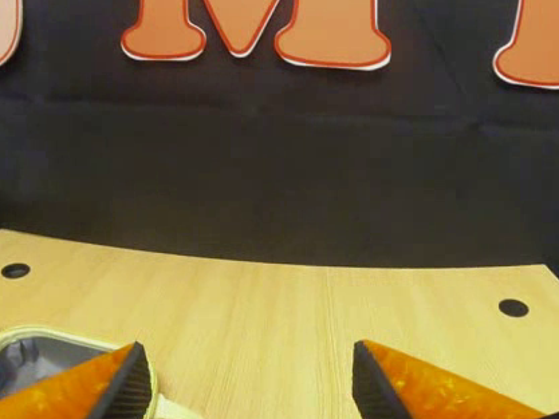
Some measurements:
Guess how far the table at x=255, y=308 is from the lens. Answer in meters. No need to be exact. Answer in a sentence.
Measured from the camera, the table at x=255, y=308 is 0.60 meters away.

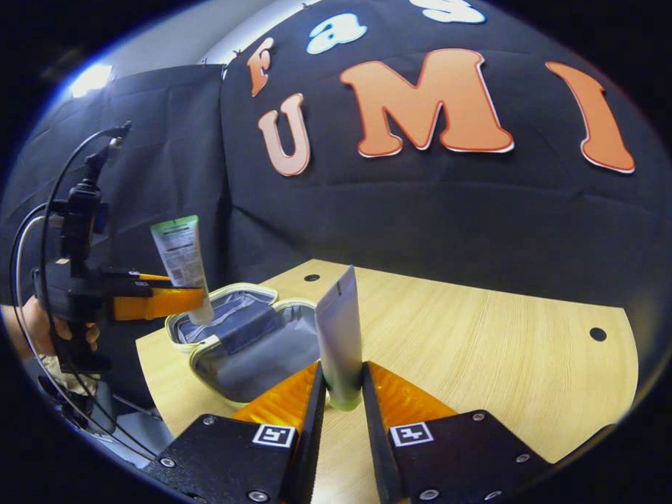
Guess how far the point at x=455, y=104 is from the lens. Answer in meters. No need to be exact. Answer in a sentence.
Measured from the camera, the point at x=455, y=104 is 0.32 meters away.

